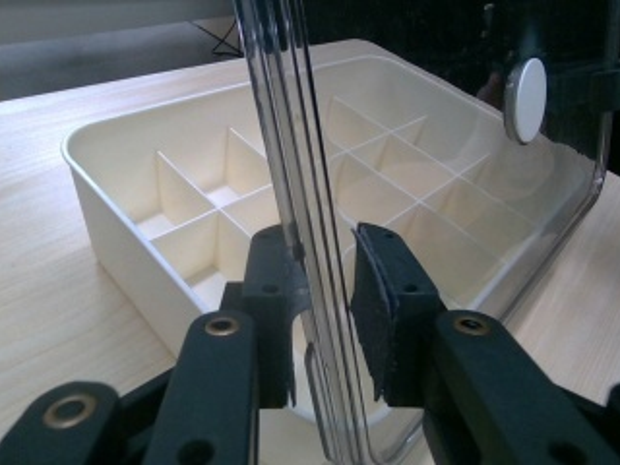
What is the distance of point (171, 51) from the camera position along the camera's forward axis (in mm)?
1793

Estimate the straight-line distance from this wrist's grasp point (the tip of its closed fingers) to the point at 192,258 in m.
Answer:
0.14

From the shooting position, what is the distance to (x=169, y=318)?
0.620 feet

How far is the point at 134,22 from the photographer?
129.3cm

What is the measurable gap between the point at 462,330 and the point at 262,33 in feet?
0.20

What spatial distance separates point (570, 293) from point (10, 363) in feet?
1.21

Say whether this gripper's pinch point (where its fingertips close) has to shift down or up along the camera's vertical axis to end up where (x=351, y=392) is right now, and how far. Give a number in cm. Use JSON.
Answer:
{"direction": "down", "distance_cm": 3.1}

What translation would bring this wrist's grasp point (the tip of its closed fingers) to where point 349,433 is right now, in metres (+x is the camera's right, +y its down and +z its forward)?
(0.008, 0.045, -0.003)

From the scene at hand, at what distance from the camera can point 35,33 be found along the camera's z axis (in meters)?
1.13

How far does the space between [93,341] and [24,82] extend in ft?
5.15

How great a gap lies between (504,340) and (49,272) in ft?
0.80

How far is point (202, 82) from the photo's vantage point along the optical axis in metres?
0.43

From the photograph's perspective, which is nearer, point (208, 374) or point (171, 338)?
point (208, 374)

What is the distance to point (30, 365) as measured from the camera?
19.5 centimetres

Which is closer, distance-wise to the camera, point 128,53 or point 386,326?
point 386,326

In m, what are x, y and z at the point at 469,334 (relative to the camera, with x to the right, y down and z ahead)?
(0.027, 0.017, 0.072)

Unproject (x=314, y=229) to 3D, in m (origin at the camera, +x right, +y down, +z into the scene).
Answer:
(0.001, -0.001, 0.084)

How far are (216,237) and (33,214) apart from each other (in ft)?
0.41

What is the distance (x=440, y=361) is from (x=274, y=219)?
0.22 metres

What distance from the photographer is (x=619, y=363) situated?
29.1 cm

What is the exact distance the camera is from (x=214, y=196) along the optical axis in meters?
0.30

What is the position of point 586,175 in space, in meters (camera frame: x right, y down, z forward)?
(0.185, -0.038, 0.293)

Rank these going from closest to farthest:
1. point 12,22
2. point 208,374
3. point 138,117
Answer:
point 208,374 < point 138,117 < point 12,22

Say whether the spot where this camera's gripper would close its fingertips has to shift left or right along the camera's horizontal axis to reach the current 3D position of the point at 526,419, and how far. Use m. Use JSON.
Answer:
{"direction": "right", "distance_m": 0.024}

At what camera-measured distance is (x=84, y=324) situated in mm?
216

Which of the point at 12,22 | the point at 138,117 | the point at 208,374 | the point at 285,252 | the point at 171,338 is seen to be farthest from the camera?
the point at 12,22

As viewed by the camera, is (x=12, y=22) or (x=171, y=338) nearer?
(x=171, y=338)
